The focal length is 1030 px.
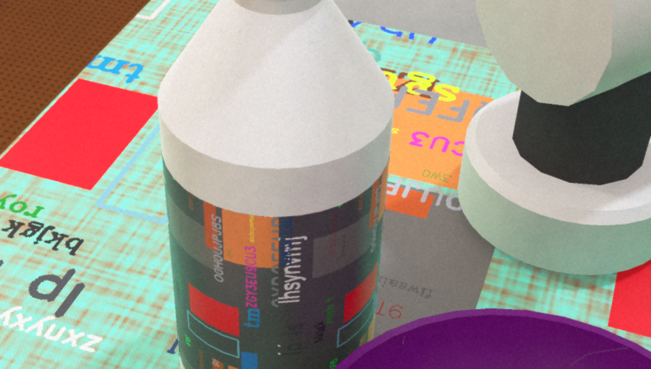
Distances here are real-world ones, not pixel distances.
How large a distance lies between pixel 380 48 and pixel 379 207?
250 millimetres

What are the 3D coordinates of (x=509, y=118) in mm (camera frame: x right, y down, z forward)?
(79, -28, 443)

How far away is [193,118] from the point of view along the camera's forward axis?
0.922 ft

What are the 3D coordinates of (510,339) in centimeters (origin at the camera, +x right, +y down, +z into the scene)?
(6.2, 5.2, 34.7)

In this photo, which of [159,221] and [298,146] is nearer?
[298,146]

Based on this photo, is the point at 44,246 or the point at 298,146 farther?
the point at 44,246

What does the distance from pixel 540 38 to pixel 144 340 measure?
7.24 inches

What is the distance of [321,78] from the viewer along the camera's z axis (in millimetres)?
276

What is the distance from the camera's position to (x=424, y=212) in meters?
0.447

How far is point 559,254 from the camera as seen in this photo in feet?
1.344

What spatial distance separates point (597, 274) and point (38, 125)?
264 millimetres

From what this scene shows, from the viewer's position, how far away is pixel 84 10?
186.4 centimetres

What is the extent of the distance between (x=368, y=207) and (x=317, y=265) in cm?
2.3

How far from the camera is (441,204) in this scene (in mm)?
452

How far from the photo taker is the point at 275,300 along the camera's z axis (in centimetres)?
30.8

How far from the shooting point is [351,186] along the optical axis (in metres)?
0.290

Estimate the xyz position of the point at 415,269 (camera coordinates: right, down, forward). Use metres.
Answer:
(0.037, 0.035, 0.420)

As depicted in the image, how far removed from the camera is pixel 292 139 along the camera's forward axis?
0.902 ft

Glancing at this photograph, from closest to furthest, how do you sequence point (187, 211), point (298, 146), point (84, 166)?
point (298, 146)
point (187, 211)
point (84, 166)

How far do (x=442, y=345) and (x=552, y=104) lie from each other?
11.0 cm

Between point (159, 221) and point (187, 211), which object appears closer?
point (187, 211)

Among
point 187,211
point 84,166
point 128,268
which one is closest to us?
point 187,211

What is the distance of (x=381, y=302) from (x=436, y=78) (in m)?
0.164
